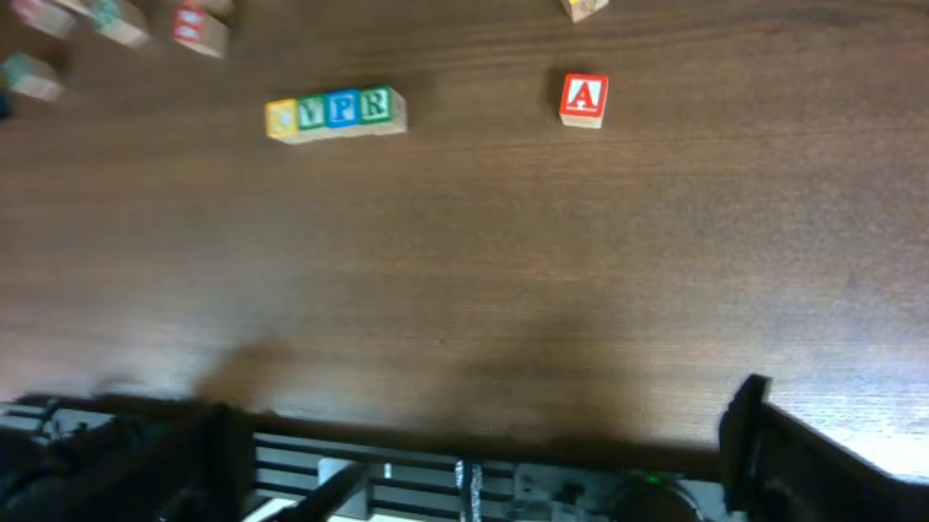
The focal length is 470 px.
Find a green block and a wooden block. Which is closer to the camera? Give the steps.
Green block: at (375, 96), depth ~ 38.9 cm
Wooden block: at (127, 22), depth ~ 47.6 cm
Comparison: 38.9 < 47.6
Closer: green block
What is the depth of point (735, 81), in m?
0.341
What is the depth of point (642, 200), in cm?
36.0
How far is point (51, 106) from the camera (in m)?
0.535
